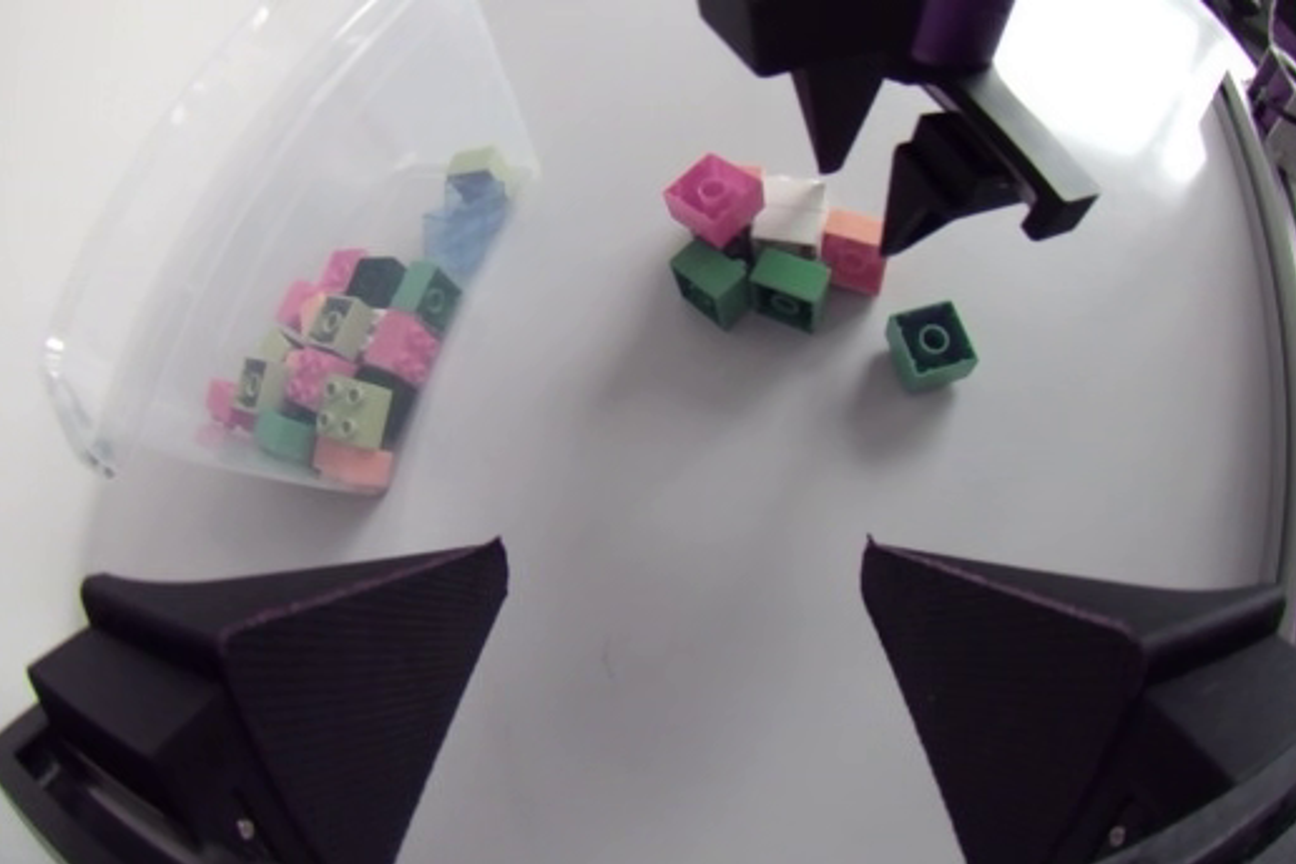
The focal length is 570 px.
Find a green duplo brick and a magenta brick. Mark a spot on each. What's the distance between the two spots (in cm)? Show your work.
Green duplo brick: pixel (787, 277), depth ~ 23.9 cm
Magenta brick: pixel (714, 199), depth ~ 23.4 cm
Offset in the image plane ~ 4.6 cm
Depth offset = 23.9 - 23.4 = 0.5 cm
Distance = sqrt(offset in the image plane**2 + depth offset**2) = sqrt(4.6**2 + 0.5**2) = 4.6 cm
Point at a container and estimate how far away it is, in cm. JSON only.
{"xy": [290, 172], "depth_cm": 15.5}
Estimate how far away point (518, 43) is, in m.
0.400
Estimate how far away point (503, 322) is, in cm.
29.8
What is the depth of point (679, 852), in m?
0.194
